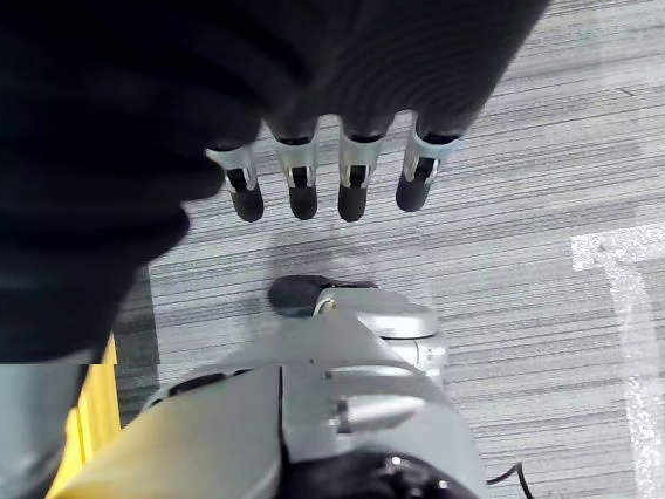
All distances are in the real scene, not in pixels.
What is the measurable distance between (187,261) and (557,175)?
63.3 cm

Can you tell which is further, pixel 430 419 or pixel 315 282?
pixel 315 282

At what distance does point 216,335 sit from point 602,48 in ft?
2.640

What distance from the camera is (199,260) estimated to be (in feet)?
2.009

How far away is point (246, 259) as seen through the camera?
61.1 centimetres

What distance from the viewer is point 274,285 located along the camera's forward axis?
1.977ft

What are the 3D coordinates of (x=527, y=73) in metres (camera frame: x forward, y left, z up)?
(0.659, -0.322, 0.293)

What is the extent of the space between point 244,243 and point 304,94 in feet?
1.806

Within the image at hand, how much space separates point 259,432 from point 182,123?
7.3 cm

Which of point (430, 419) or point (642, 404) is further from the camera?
point (642, 404)

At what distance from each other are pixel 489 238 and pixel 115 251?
641 millimetres

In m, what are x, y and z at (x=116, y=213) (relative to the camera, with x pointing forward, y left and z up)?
(0.060, 0.037, 0.006)

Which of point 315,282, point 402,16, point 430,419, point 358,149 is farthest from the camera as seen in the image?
point 315,282

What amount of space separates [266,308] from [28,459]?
0.523 meters

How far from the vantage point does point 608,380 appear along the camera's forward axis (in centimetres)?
61.5

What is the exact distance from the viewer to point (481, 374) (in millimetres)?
607

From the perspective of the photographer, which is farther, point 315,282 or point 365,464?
point 315,282

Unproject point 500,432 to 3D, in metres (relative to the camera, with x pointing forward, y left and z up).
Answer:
(0.607, -0.266, -0.293)

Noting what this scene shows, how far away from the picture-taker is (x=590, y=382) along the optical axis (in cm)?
61.4

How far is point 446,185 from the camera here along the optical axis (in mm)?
642

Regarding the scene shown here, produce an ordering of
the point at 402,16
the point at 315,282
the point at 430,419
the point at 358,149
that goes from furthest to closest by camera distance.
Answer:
1. the point at 315,282
2. the point at 358,149
3. the point at 430,419
4. the point at 402,16

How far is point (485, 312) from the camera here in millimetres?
614

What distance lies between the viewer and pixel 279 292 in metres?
0.593
